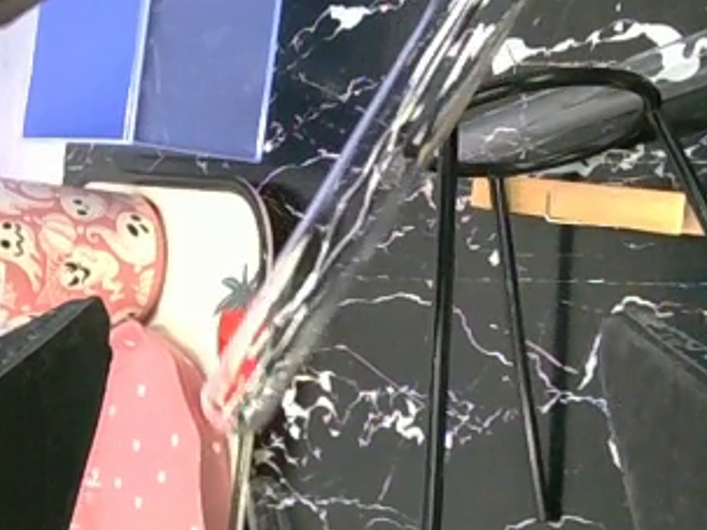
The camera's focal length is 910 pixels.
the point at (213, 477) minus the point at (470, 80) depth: 31.3 cm
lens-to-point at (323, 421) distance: 42.9 cm
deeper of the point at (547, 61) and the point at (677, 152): the point at (547, 61)
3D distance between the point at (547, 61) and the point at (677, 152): 8.0 cm
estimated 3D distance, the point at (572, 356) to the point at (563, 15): 12.6 cm
